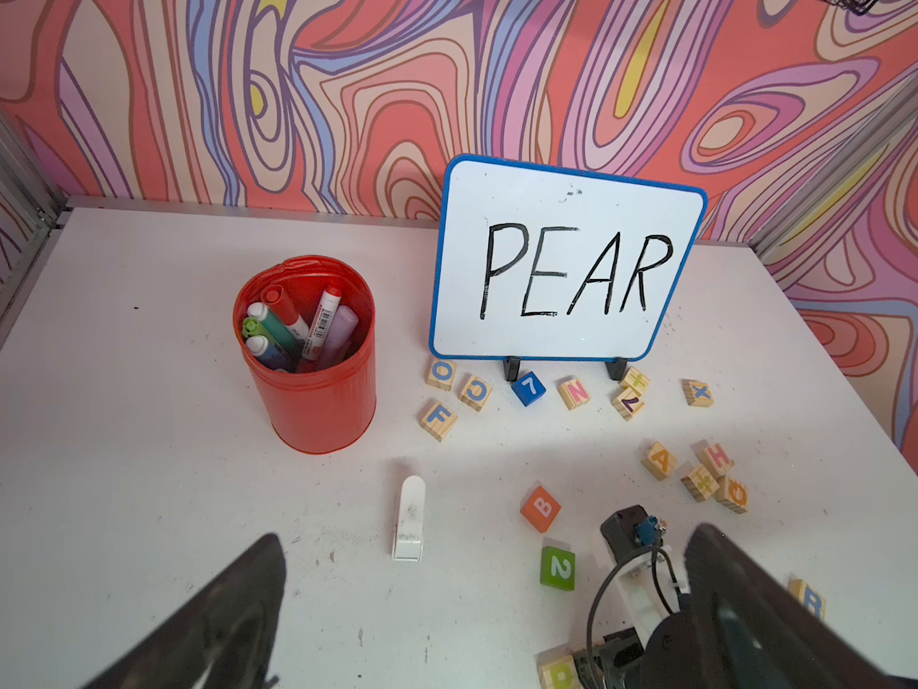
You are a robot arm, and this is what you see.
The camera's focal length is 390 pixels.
Find the distance between the white cap located at (256, 343) and the whiteboard located at (557, 245). In millimetres, please. Answer in a sentence. -> I'd say 305 mm.
Width across the whiteboard located at (557, 245), please. In millimetres, please. Tell me briefly. -> Probably around 206 mm.
Give me the depth of the whiteboard located at (557, 245). In millimetres, please. Tell me briefly. -> Depth: 421 mm.
What's the depth to the white cap located at (256, 343) (millimetres)? Tell me briefly. -> Somewhere near 286 mm.
